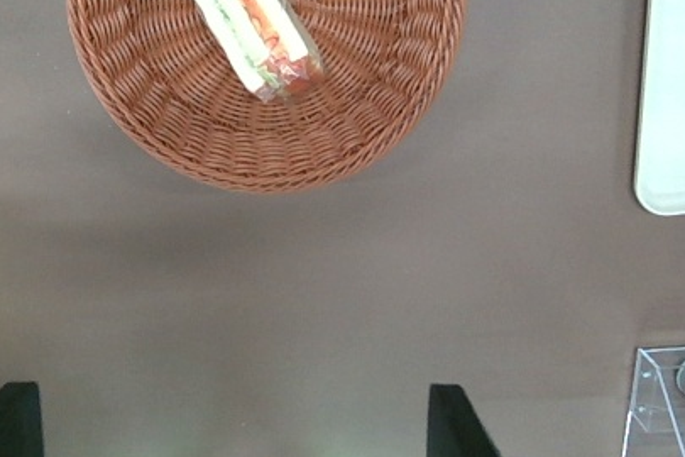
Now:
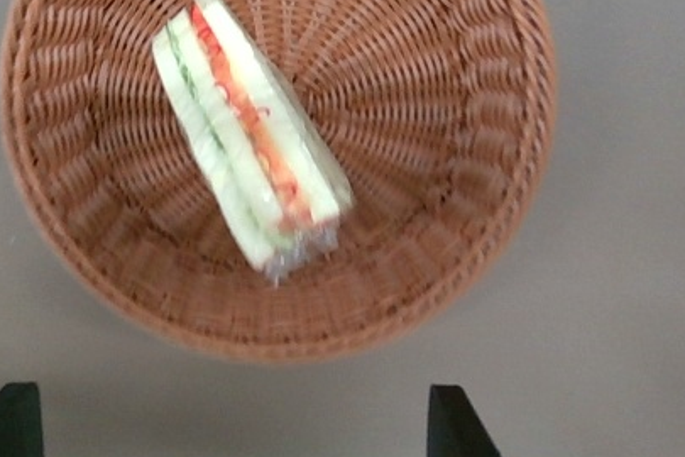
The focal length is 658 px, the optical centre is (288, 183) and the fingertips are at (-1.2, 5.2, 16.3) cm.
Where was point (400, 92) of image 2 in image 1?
out of view
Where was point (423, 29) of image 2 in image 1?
out of view
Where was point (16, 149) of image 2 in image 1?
[78, 30]
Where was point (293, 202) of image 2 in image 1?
[276, 47]
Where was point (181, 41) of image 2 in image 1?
out of view
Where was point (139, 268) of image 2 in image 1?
[167, 124]
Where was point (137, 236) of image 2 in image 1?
[164, 102]
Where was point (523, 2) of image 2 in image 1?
out of view
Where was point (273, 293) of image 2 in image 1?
[265, 145]
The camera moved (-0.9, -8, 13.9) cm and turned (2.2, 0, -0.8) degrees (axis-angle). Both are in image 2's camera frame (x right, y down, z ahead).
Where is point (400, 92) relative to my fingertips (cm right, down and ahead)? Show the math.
Match in image 1: out of view, so can't triangulate
Depth by eye ≈ 38.2 cm
Right of the camera = (x - centre x) · depth / focal length = (400 - 288) · 38.2 / 658 = 6.5 cm
Down from the camera = (y - centre y) · depth / focal length = (92 - 183) · 38.2 / 658 = -5.3 cm
Offset = (right, down, depth) - fingertips = (6.5, -5.3, 38.2) - (-1.2, 5.2, 16.3) = (7.7, -10.5, 21.9) cm
Between the fingers? no
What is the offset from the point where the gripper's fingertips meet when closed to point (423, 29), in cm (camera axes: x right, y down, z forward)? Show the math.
Match in image 1: out of view, so can't triangulate
Depth by eye ≈ 37.3 cm
Right of the camera = (x - centre x) · depth / focal length = (423 - 288) · 37.3 / 658 = 7.7 cm
Down from the camera = (y - centre y) · depth / focal length = (29 - 183) · 37.3 / 658 = -8.7 cm
Offset = (right, down, depth) - fingertips = (7.7, -8.7, 37.3) - (-1.2, 5.2, 16.3) = (8.9, -13.9, 21.0) cm
Between the fingers? no
